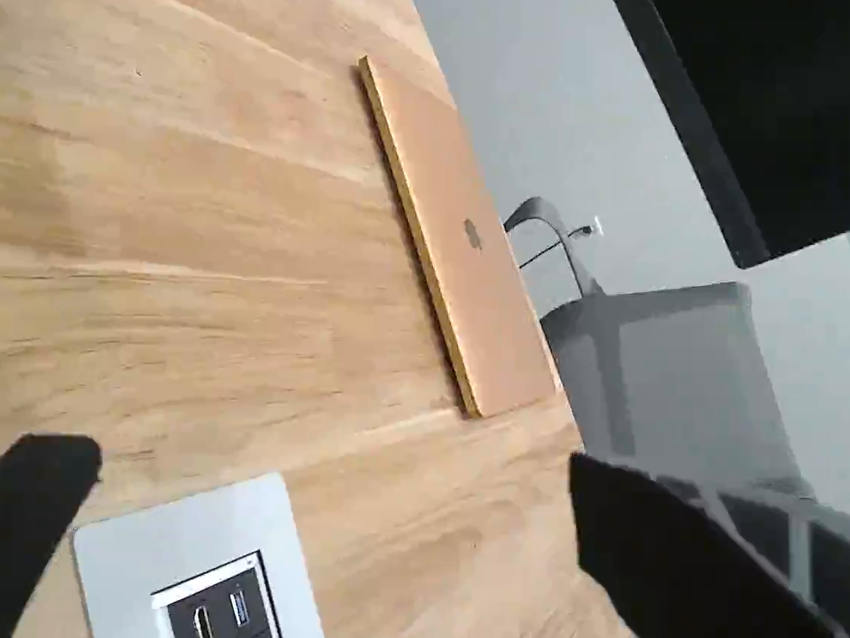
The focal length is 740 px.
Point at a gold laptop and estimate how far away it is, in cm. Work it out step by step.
Pixel: (484, 312)
Edge pixels: (414, 83), (515, 407)
Apparent span = √((515 − 414)² + (407 − 83)²) = 339 px
Real span ≈ 30.2 cm
Distance from the camera = focal length × real span / apparent span = 740 × 30.2 / 339 = 65.9 cm
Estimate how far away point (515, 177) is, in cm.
260.8
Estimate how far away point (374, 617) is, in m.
0.365
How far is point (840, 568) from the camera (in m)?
0.068
